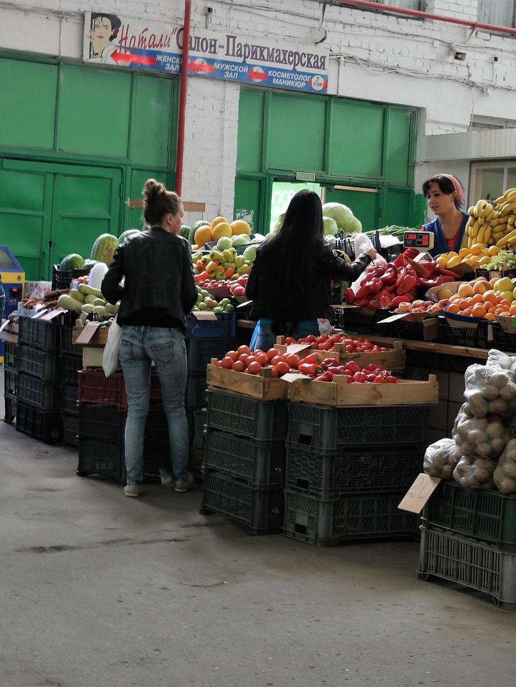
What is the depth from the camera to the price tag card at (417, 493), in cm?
519.5
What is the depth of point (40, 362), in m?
8.63
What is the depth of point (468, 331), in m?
6.24
